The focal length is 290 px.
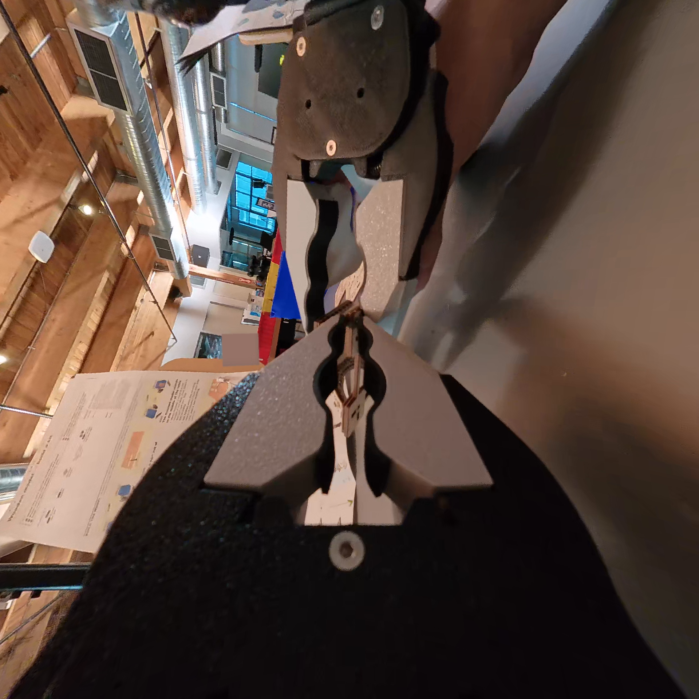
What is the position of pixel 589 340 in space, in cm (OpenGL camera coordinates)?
(8.5, 0.3, -10.4)

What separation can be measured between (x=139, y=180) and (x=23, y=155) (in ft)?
4.021

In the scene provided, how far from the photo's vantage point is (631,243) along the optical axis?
0.319ft

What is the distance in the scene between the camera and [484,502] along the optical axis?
0.201 ft

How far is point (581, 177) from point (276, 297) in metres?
0.570

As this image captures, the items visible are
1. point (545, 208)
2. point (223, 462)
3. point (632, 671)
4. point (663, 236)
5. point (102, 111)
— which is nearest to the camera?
point (632, 671)

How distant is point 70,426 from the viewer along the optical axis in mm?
557

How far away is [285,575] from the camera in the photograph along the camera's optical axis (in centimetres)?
4.7

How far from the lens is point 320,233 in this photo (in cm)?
16.1

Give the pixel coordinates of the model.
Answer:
(353,378)

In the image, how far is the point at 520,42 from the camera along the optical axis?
0.124 metres

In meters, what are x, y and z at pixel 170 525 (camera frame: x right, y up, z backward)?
(-0.035, -0.034, -0.057)

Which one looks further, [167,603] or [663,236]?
[663,236]

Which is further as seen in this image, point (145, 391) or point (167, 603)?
point (145, 391)

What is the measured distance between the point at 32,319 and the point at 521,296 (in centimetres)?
522.4

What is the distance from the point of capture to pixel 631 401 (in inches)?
3.52

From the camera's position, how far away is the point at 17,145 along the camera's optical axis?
296.0cm

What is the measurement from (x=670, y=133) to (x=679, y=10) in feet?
0.143
